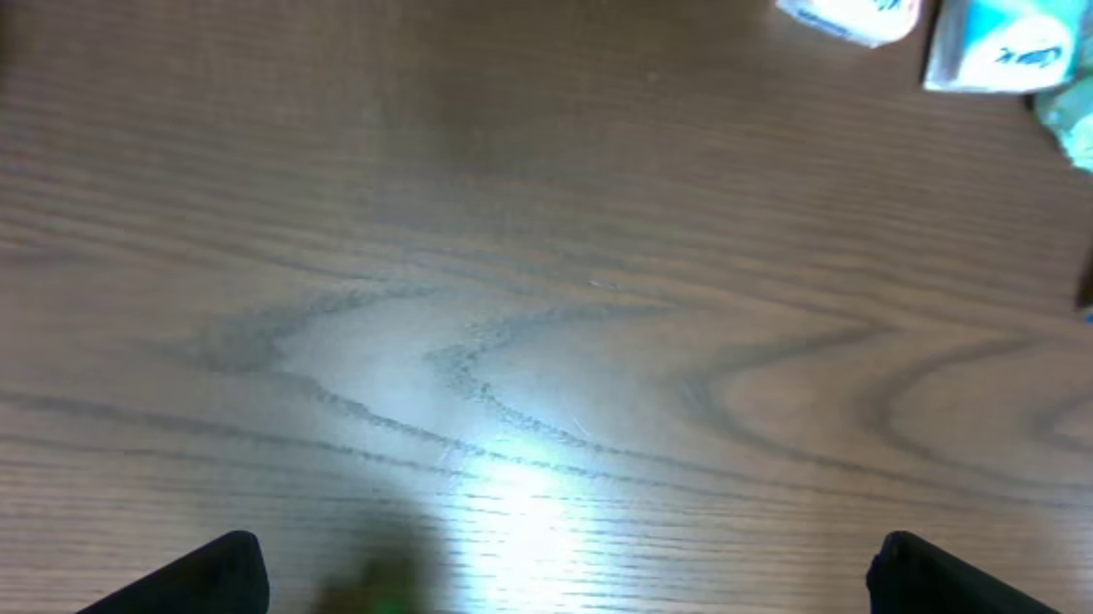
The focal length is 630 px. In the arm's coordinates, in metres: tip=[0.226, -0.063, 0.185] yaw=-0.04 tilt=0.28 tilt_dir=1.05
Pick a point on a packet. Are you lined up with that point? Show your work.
Packet: pixel (1004, 39)
Spot straight below the gripper: (503, 333)
Error right in the image: about 0.197 m
Error up in the image: about 0.123 m
Image right, in the arm's axes = (cos(yaw), sin(yaw)) = (cos(-0.04), sin(-0.04)) = (0.999, -0.040)
Image up, in the arm's axes = (-sin(yaw), cos(yaw)) = (0.040, 0.999)
Move = error right * image right + error up * image up = 0.197 * (0.999, -0.040) + 0.123 * (0.040, 0.999) = (0.202, 0.115) m
New position = tip + move = (0.226, -0.063) + (0.202, 0.115) = (0.428, 0.052) m
Distance to move = sqrt(0.202^2 + 0.115^2) = 0.232 m
Lined up (within 0.02 m)? 0.232 >= 0.02, so no
